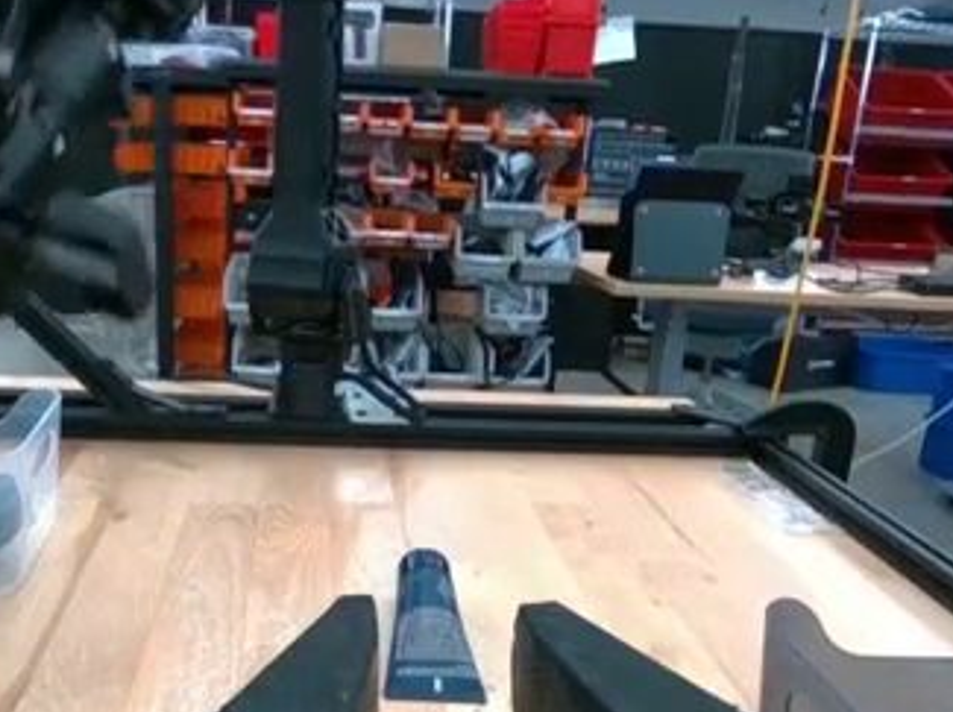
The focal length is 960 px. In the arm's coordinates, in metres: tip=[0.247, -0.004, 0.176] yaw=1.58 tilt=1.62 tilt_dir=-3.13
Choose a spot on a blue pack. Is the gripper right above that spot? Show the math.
Blue pack: pixel (426, 628)
Spot straight below the gripper: below the image
Gap right in the image: about 0.033 m
Gap up in the image: about 0.308 m
Image right, in the arm's axes = (cos(yaw), sin(yaw)) = (cos(1.58), sin(1.58)) = (-0.009, 1.000)
Image up, in the arm's axes = (-sin(yaw), cos(yaw)) = (-1.000, -0.009)
Move = gap right * image right + gap up * image up = 0.033 * (-0.009, 1.000) + 0.308 * (-1.000, -0.009) = (-0.308, 0.030) m
New position = tip + move = (0.247, -0.004) + (-0.308, 0.030) = (-0.061, 0.026) m
Length of the move = sqrt((-0.308)^2 + 0.030^2) = 0.309 m
Lined up (within 0.02 m)? 0.309 >= 0.02, so no
